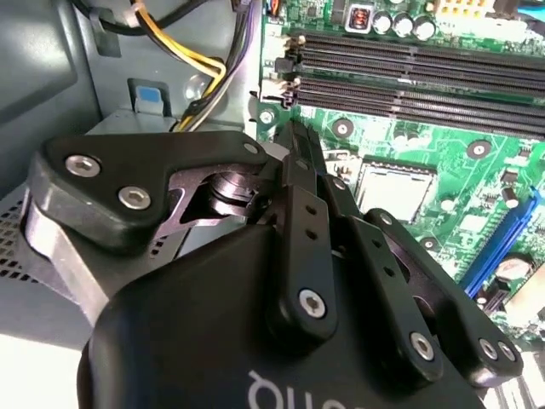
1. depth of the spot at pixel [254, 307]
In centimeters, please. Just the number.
7.1
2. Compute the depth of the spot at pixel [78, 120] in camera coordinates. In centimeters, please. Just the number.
20.8
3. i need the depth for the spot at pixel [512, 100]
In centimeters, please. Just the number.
16.5
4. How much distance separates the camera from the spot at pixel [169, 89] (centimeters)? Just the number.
20.5
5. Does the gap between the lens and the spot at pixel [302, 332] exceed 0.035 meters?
yes
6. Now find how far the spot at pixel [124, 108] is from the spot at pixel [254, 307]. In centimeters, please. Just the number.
19.2
